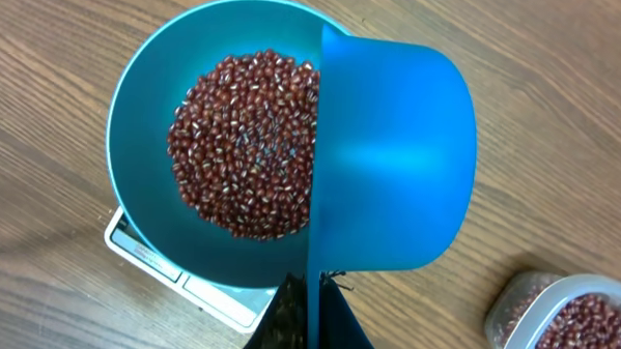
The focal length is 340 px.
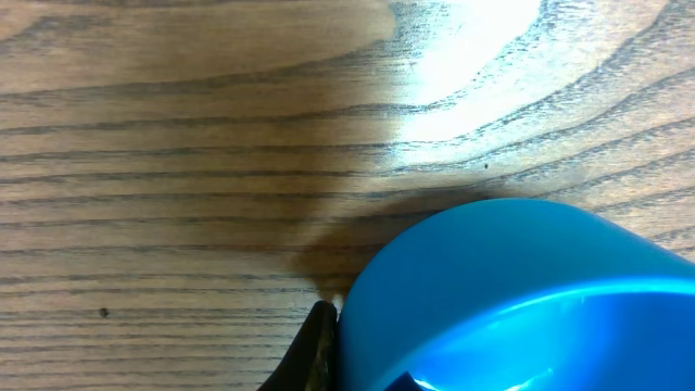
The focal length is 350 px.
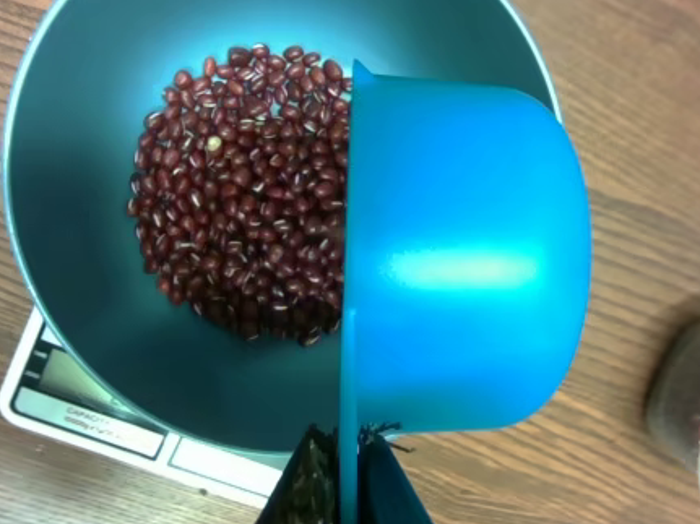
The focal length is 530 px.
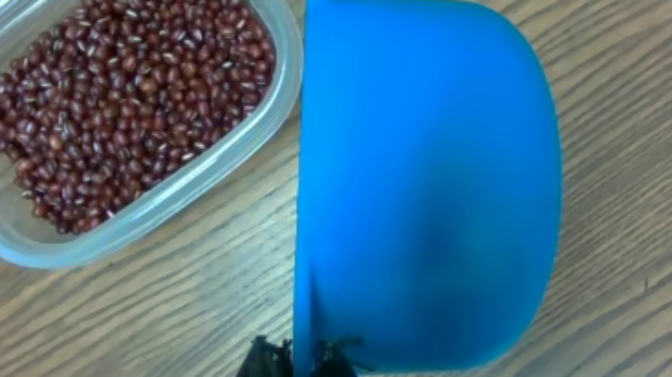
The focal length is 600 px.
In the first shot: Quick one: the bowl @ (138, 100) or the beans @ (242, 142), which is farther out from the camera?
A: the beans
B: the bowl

A

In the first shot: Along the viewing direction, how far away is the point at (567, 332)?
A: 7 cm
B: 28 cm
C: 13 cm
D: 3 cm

B

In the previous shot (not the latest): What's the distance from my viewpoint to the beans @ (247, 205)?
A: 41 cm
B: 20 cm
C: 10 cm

B

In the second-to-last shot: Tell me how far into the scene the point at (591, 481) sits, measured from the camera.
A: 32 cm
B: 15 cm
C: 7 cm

A

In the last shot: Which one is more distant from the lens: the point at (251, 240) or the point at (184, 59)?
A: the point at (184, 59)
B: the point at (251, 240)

B

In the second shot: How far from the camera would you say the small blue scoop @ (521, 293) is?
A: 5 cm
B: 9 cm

A

